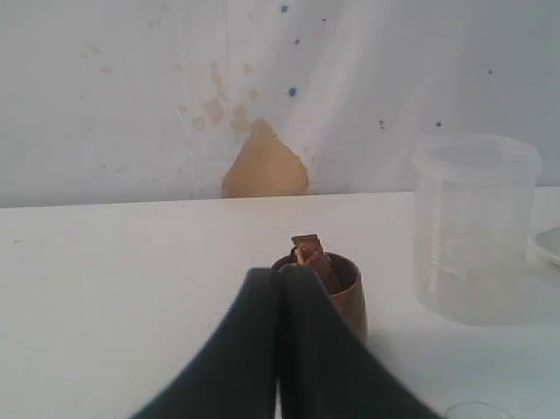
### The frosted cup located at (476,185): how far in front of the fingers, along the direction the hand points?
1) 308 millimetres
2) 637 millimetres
1) 308 millimetres

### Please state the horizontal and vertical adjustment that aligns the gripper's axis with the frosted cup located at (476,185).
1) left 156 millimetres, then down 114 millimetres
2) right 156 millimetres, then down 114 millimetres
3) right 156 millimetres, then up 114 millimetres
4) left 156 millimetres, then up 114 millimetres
2) right 156 millimetres, then down 114 millimetres

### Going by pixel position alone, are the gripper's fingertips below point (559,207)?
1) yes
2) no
1) yes

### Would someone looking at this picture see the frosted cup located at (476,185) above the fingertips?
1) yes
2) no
1) yes

